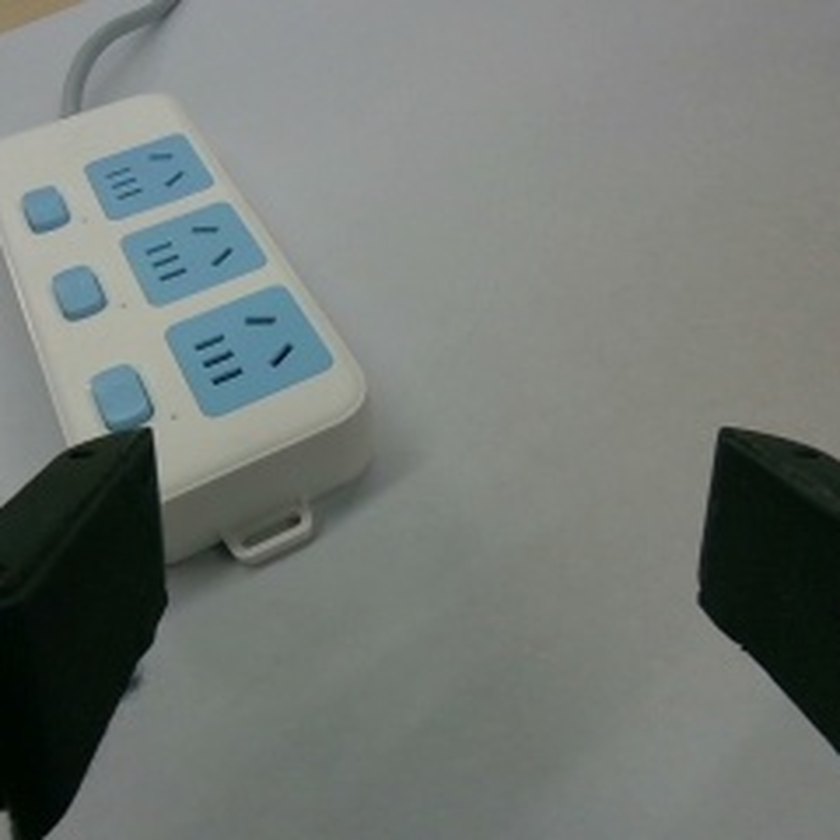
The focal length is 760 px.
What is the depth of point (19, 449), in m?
0.212
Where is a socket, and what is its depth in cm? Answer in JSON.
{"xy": [246, 348], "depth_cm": 19.2}
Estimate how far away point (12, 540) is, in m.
0.073
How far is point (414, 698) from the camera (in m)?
0.166
